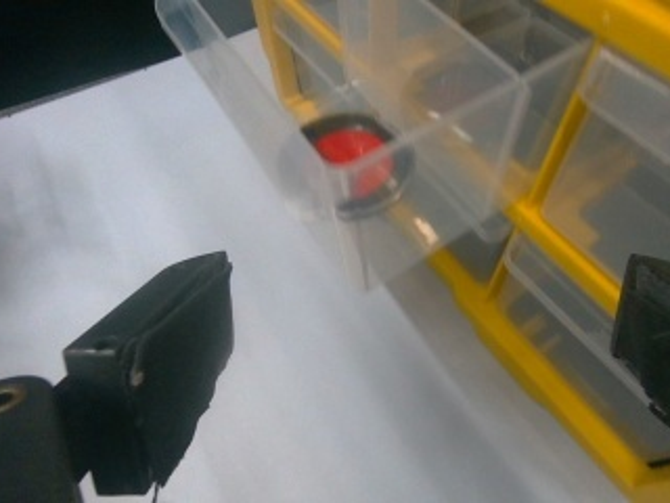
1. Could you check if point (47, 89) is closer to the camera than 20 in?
no
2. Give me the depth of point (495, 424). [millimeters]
261 mm
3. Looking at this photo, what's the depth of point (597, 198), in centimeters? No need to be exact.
16 cm
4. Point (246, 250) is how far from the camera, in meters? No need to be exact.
0.34 m
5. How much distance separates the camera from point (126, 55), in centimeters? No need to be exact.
123 cm
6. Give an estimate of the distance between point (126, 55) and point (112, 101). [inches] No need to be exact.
36 in
